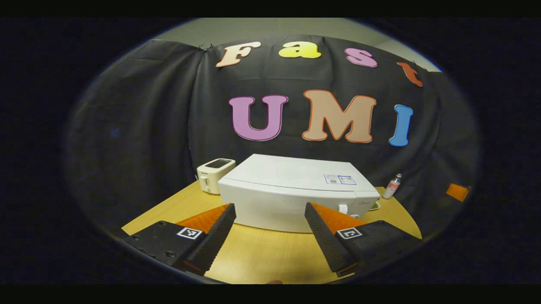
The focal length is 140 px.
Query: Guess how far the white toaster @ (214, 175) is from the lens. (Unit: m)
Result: 0.565 m
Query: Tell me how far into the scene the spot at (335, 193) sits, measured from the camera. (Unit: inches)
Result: 11.7 in
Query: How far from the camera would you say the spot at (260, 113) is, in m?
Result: 0.659 m
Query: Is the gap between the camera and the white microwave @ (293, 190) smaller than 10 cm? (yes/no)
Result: no
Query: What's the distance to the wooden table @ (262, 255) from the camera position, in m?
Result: 0.288 m
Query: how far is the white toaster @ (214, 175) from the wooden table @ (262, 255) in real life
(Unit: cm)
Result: 41.7 cm
